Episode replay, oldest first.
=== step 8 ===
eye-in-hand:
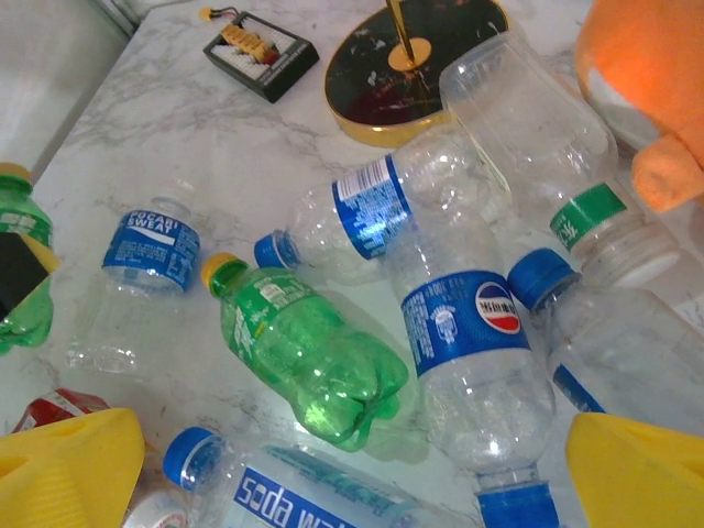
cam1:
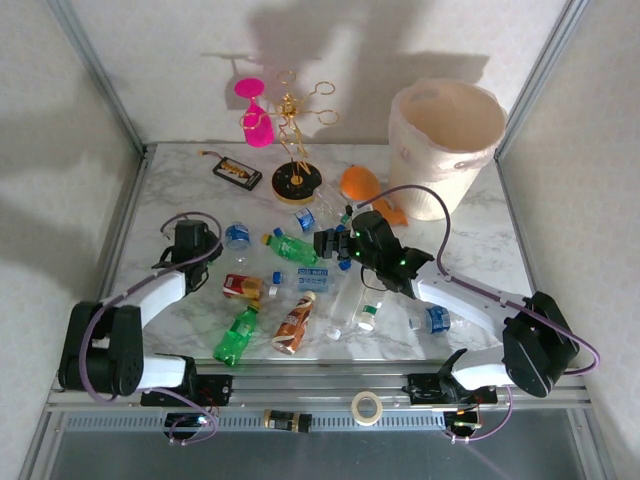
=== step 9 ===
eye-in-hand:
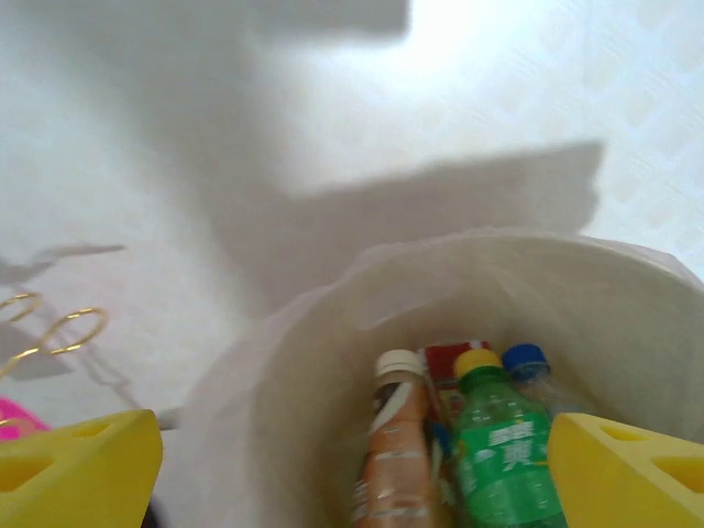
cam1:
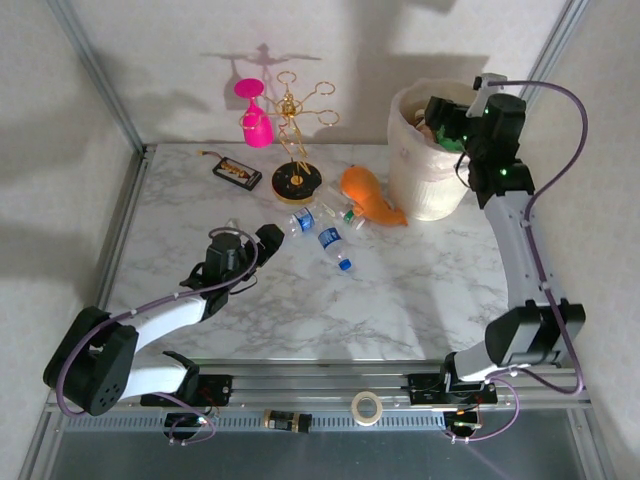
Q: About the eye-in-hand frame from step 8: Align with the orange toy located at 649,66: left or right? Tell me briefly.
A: I'm going with right.
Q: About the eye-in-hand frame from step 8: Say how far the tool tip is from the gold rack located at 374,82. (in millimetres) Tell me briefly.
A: Estimated at 316 millimeters.
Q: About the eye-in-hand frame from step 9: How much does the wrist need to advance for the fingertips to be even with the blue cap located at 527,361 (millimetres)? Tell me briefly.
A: Estimated 178 millimeters.
